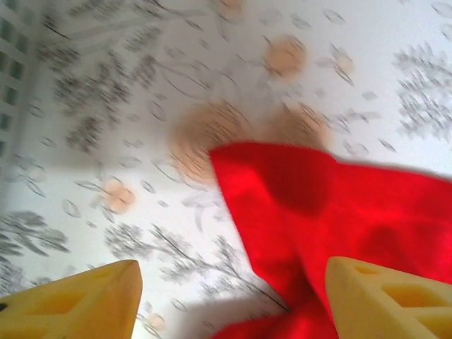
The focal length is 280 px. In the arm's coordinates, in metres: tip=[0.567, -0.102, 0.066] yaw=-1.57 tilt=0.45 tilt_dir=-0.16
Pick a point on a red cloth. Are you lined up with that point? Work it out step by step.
Red cloth: pixel (304, 207)
Where the gripper would land: (226, 238)
Error right in the picture ≈ 0.039 m
Error up in the picture ≈ 0.015 m
Picture right, in the arm's axes = (cos(yaw), sin(yaw)) = (cos(-1.57), sin(-1.57)) = (0.001, -1.000)
Picture up, in the arm's axes = (-sin(yaw), cos(yaw)) = (1.000, 0.001)
Move = error right * picture right + error up * picture up = 0.039 * (0.001, -1.000) + 0.015 * (1.000, 0.001) = (0.015, -0.039) m
Target = tip + move = (0.567, -0.102) + (0.015, -0.039) = (0.582, -0.141) m
Length of the move = sqrt(0.015^2 + (-0.039)^2) = 0.042 m
Lined up (within 0.02 m)? 0.042 >= 0.02, so no
